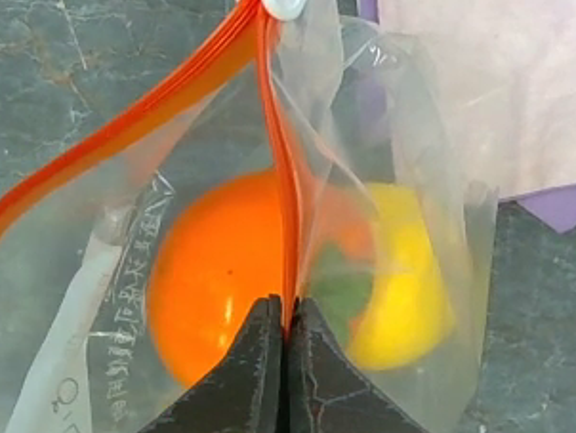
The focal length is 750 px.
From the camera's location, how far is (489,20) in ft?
1.222

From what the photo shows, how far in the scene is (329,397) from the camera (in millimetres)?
93

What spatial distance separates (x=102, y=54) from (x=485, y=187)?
7.99 inches

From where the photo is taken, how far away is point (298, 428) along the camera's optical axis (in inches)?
3.40

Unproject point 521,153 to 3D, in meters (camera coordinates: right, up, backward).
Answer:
(0.115, 0.031, -0.366)

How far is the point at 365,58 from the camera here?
1.219ft

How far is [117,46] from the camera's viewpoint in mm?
377

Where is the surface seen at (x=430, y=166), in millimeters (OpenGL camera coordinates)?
(69, 24, -361)

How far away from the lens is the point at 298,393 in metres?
0.096

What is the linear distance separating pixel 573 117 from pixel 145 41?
21.7 centimetres

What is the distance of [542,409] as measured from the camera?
1.190ft

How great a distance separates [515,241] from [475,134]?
5.7 cm

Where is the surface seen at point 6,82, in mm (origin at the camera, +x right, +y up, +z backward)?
(-141, 67, -374)

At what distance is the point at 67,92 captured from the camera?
37.4 cm

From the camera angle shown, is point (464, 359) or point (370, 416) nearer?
point (370, 416)

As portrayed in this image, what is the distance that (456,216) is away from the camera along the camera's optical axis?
0.362 metres

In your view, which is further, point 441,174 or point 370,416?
point 441,174

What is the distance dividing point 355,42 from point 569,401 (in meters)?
0.207

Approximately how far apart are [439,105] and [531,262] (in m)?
0.090

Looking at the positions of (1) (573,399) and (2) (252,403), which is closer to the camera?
(2) (252,403)

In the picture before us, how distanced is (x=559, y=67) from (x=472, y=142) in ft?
0.190
